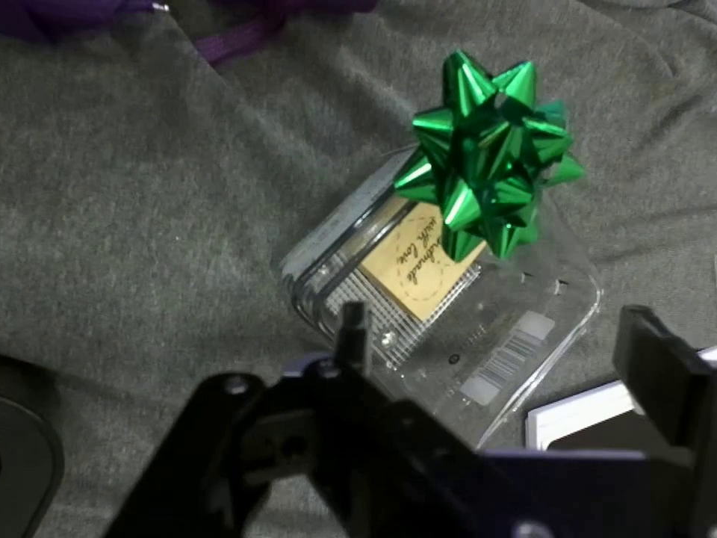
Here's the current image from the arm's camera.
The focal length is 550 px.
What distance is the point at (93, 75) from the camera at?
Estimated at 234 millimeters.
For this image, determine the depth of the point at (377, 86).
The point at (377, 86) sits about 276 millimeters away.
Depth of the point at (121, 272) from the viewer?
Roughly 252 millimeters.
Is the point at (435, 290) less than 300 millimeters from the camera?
Yes
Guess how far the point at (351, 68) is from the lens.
271 millimeters.
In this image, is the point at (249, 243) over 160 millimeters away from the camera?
Yes
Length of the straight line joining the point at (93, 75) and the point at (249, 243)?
~94 millimeters
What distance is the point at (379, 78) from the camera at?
Around 280 millimeters.
